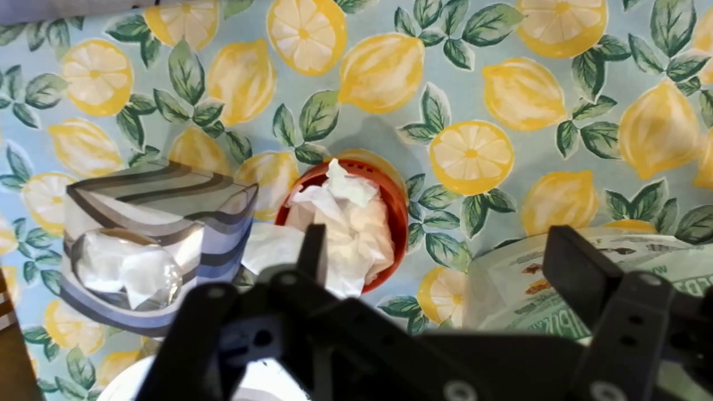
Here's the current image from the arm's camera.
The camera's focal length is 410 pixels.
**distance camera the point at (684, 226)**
15.7in

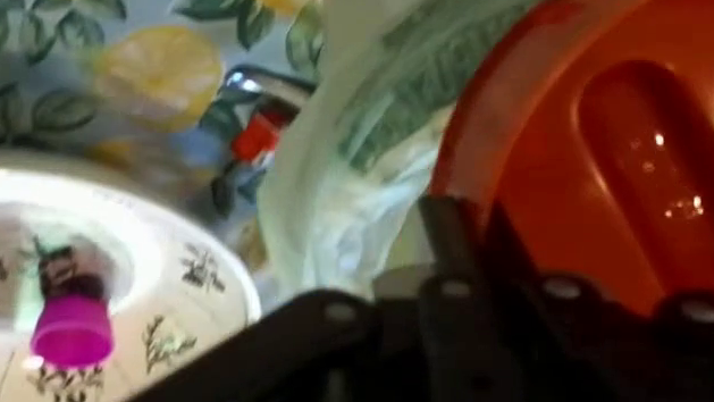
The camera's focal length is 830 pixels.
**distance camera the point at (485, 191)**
6.3in

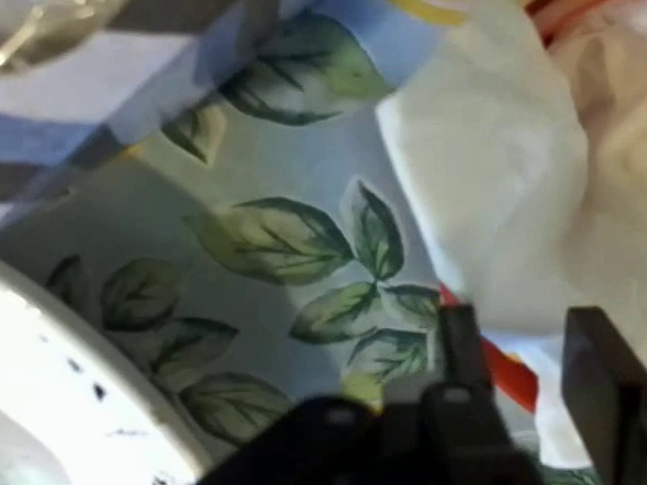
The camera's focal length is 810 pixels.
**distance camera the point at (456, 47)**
5.9in

